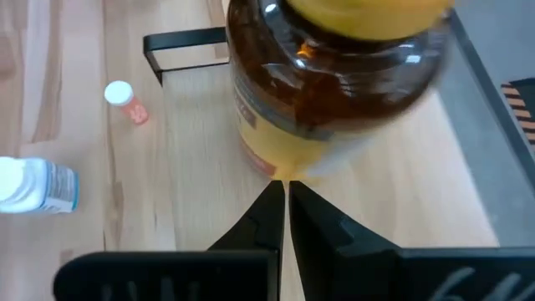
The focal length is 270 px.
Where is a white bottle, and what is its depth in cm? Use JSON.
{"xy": [33, 186], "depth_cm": 24.1}
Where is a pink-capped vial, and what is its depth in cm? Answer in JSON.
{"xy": [126, 103], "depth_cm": 28.8}
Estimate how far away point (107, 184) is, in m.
0.31
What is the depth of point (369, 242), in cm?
6.1
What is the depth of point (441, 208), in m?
0.18
